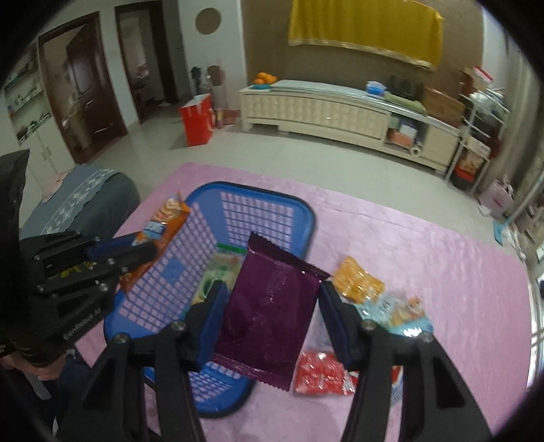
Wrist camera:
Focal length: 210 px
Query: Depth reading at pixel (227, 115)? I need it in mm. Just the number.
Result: 1809
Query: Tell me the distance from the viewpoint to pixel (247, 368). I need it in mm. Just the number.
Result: 102
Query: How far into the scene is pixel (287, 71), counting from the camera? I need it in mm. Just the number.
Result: 1412
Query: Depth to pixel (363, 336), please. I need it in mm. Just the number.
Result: 72
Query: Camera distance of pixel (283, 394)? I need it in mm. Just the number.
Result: 214
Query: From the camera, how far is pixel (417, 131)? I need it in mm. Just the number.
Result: 1146
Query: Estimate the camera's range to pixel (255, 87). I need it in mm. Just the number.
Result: 1352
